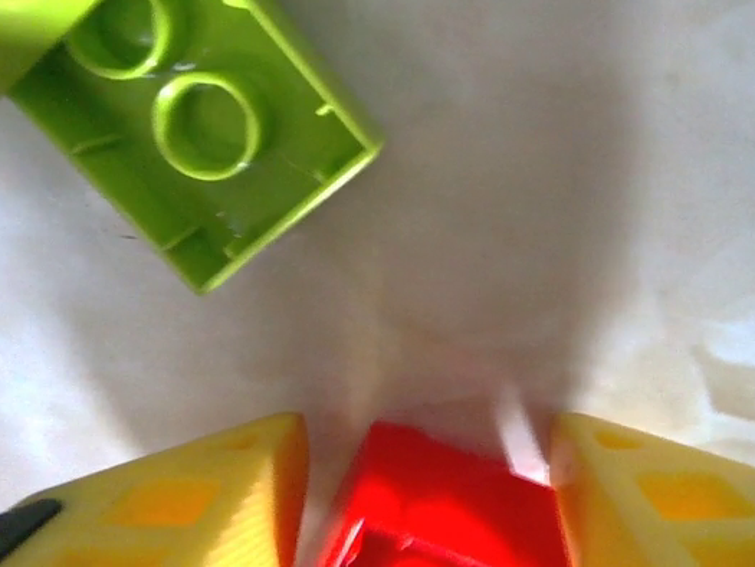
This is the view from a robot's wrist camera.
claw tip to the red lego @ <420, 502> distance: 0.5 in
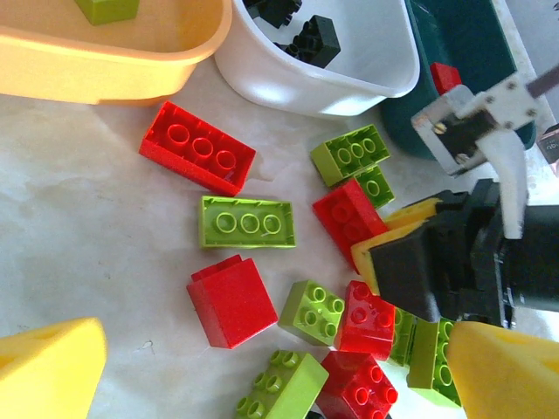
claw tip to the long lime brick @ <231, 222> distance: 5.0 in
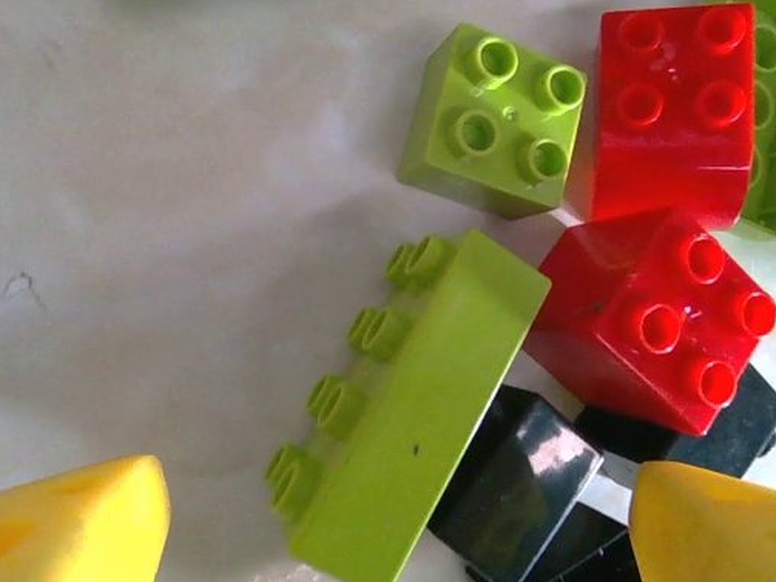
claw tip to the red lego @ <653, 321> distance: 2.2 in
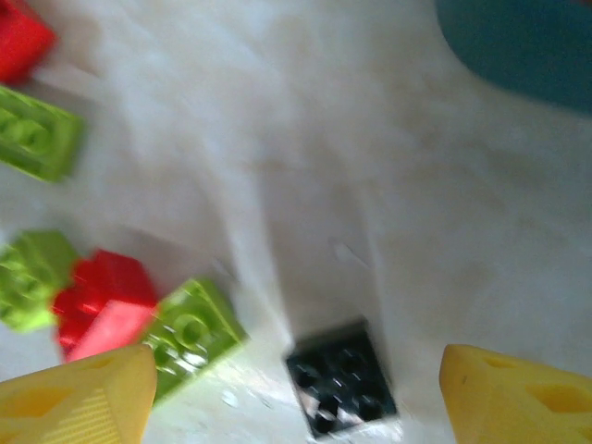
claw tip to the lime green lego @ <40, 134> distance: 5.8 in
